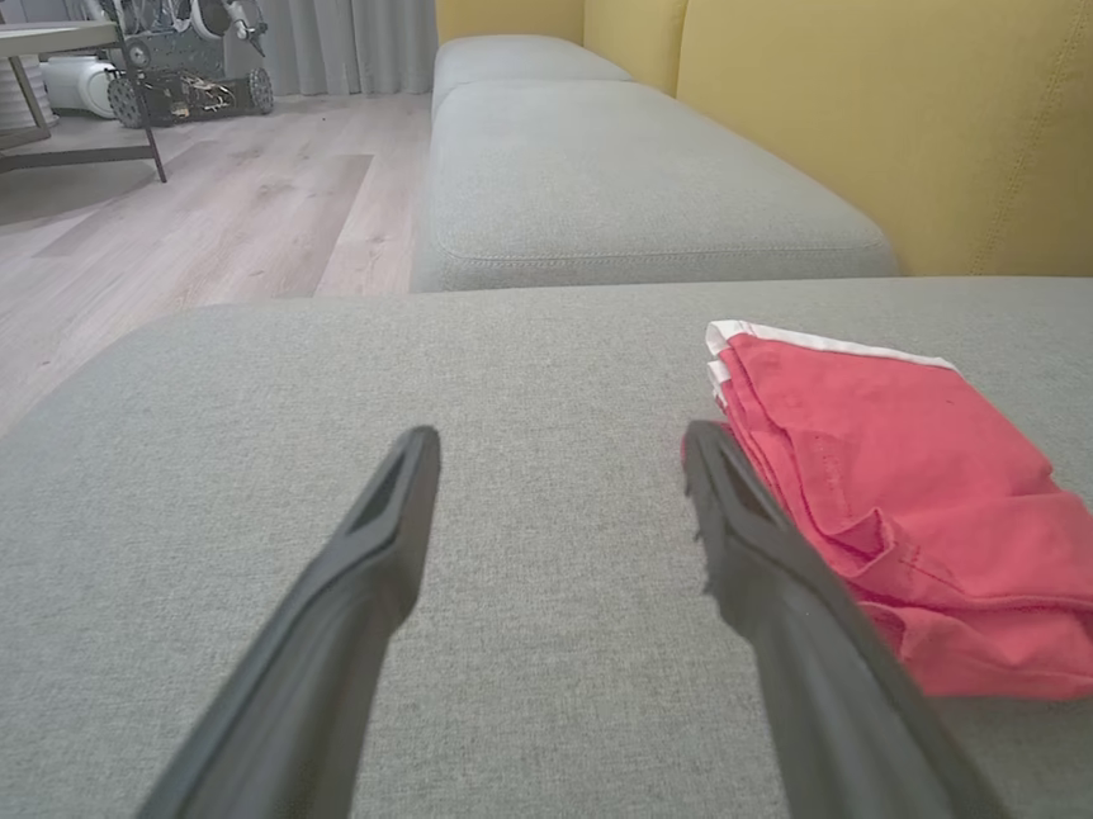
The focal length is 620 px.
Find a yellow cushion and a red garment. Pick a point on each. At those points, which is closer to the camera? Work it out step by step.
Yellow cushion: at (1006, 62), depth ≈ 60.5 cm
Red garment: at (1011, 605), depth ≈ 19.2 cm
Compare the depths: 19.2 < 60.5
Closer: red garment
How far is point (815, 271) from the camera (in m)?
0.688
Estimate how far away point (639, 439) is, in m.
0.317
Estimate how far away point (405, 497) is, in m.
0.085
